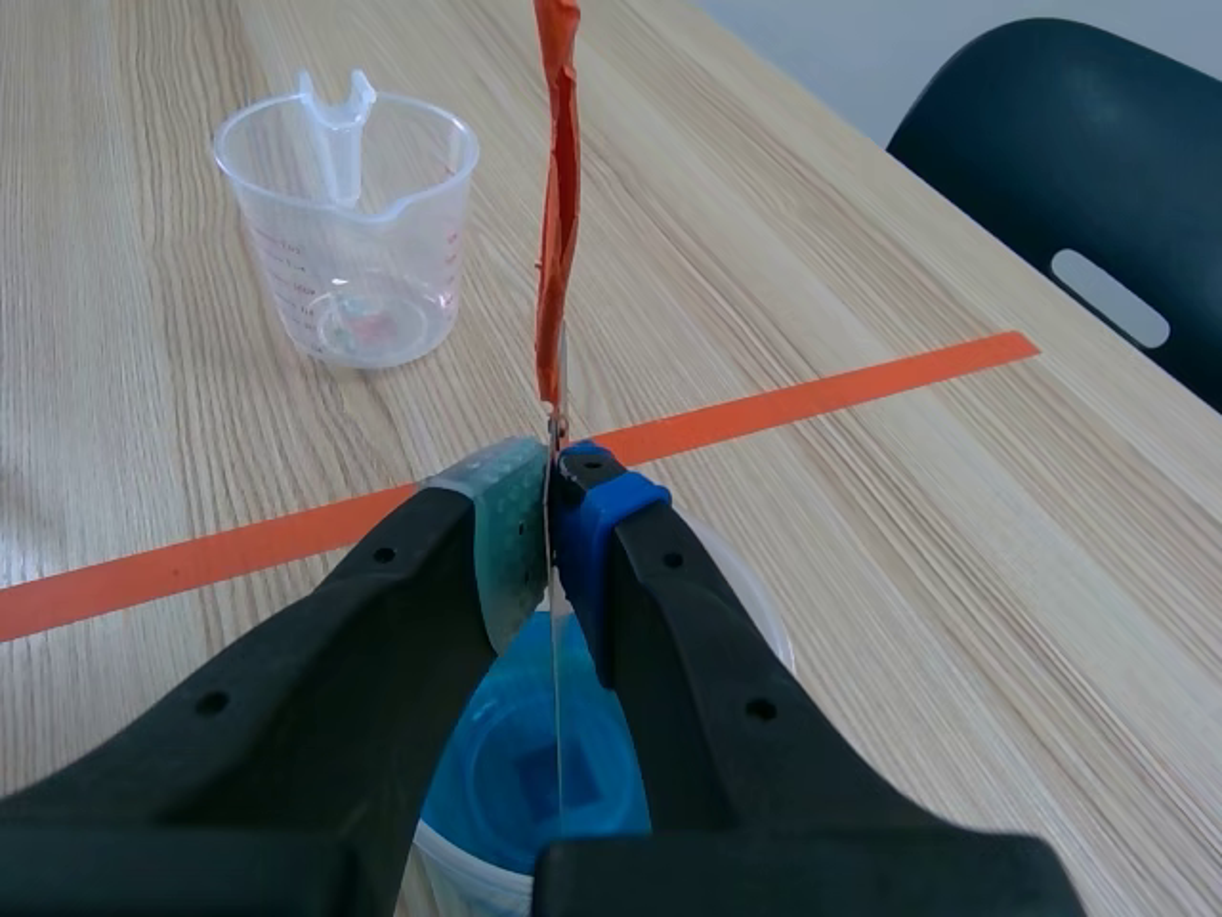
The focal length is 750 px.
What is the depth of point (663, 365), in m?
0.355
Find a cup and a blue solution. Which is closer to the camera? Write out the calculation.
Cup: pixel (354, 218), depth ≈ 25.5 cm
Blue solution: pixel (518, 765), depth ≈ 21.9 cm
Comparison: 21.9 < 25.5
Closer to the camera: blue solution
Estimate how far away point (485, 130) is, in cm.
48.0
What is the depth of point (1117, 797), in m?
0.246
